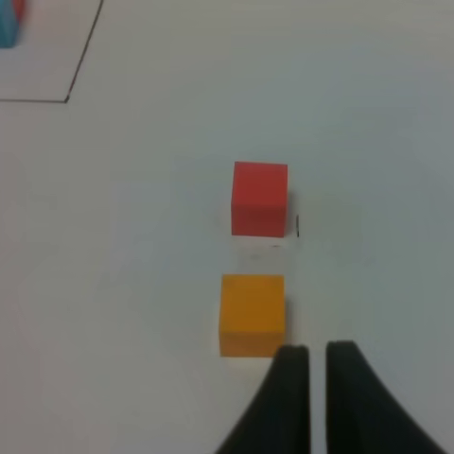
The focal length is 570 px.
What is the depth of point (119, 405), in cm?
35.1
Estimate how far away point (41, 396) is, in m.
0.35
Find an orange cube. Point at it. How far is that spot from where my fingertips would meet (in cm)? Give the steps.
Where the fingertips would meet: at (305, 371), depth ≈ 12.0 cm
Orange cube: at (252, 306), depth ≈ 35.8 cm
Forward = object depth - fingertip depth = 35.8 - 12.0 = 23.8 cm
Right of the fingertips ≈ -2.8 cm
Down from the fingertips ≈ 1.9 cm
Distance = √(forward² + right² + down²) = √(23.8² + (-2.8)² + 1.9²) = 24.0 cm
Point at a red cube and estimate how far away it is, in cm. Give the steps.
Pixel: (258, 203)
Edge pixels: (257, 236), (261, 163)
Apparent span = √((261 - 257)² + (236 - 163)²) = 73 px
Real span ≈ 5.5 cm
Distance from the camera = focal length · real span / apparent span = 570 · 5.5 / 73 = 42.9 cm
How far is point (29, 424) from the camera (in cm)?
34.0
